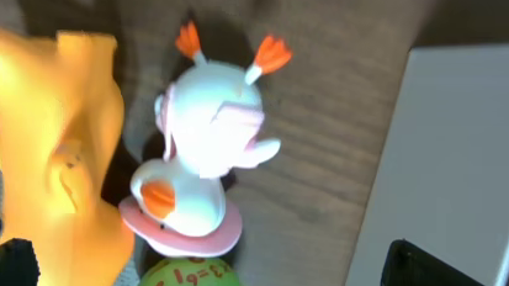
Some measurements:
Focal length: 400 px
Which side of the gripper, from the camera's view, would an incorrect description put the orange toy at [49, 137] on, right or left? right
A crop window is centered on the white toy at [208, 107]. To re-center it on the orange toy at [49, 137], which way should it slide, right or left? left
